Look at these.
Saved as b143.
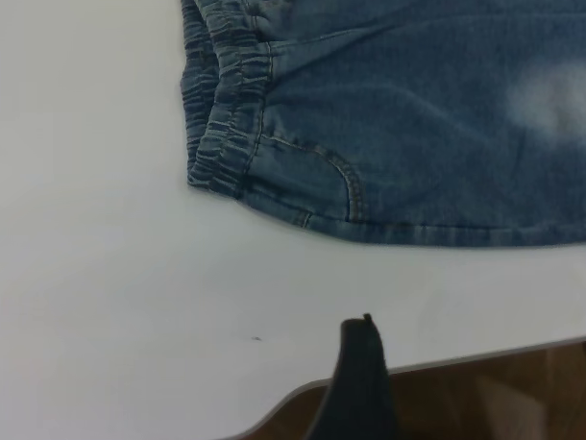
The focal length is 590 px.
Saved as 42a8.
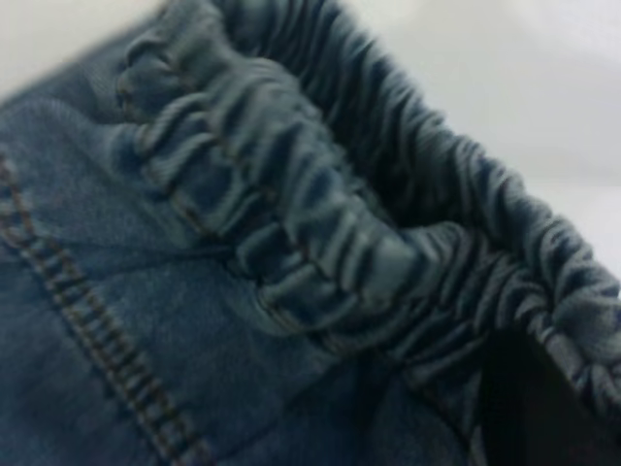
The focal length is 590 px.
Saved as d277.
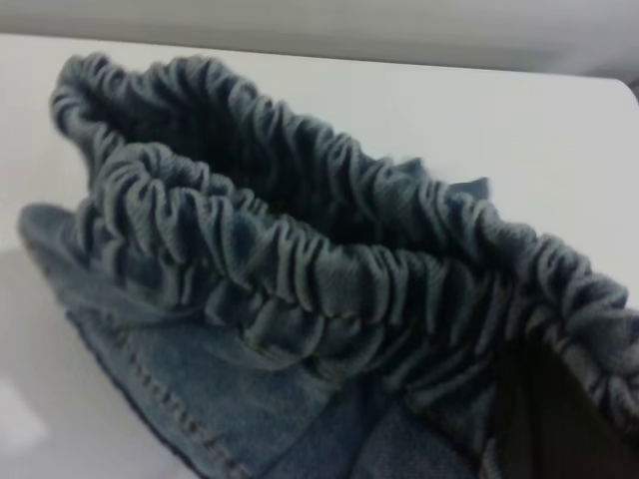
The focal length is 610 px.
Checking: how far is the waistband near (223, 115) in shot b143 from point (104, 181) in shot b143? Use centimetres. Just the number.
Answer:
10.7
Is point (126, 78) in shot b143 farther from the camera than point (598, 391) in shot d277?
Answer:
yes
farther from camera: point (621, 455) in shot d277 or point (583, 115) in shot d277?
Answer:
point (583, 115) in shot d277
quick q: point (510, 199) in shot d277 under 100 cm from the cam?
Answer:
yes
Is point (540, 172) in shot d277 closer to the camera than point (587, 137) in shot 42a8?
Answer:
no
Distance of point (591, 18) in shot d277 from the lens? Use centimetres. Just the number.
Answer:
65.5
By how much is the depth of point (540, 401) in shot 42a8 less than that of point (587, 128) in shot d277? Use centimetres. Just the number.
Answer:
55.2
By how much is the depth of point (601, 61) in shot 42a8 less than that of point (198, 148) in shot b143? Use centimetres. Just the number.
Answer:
13.2
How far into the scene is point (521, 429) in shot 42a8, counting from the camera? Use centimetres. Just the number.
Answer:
9.4
